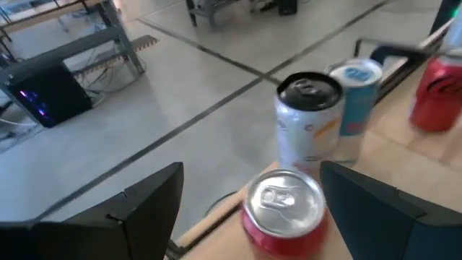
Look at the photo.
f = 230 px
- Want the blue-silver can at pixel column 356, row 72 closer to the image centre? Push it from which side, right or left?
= right
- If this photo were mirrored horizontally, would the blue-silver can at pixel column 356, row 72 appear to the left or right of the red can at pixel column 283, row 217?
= left
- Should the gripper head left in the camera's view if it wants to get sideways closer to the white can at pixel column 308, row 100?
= no
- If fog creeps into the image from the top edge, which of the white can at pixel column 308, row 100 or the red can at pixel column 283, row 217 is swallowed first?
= the white can
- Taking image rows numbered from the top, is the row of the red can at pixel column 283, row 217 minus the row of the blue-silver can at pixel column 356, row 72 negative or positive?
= positive
